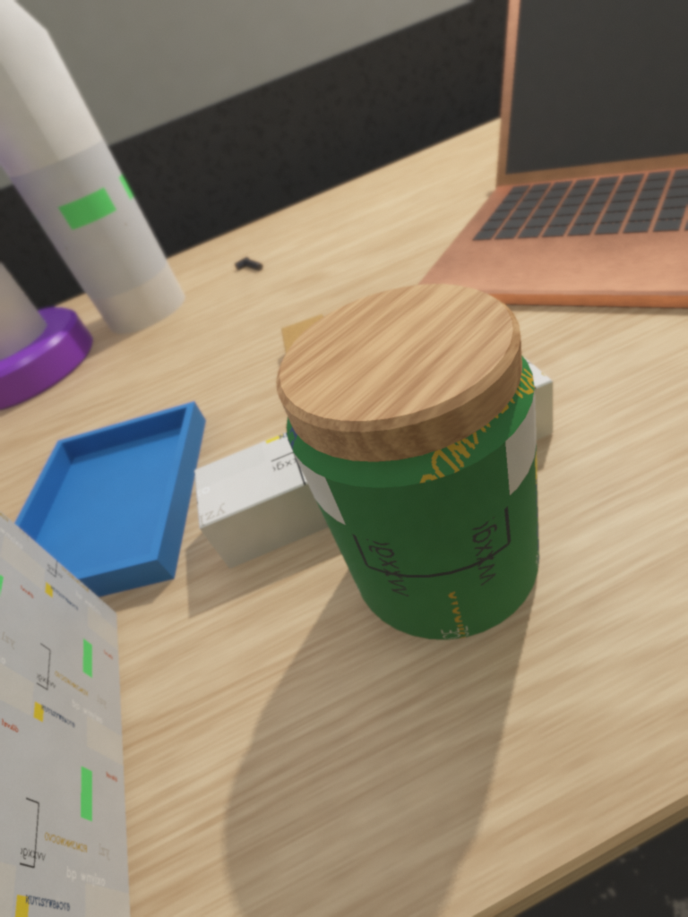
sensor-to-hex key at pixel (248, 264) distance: 55.8 cm
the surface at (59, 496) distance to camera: 34.5 cm
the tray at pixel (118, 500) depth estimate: 32.4 cm
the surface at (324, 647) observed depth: 21.6 cm
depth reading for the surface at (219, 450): 33.7 cm
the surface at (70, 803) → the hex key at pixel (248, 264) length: 51.0 cm
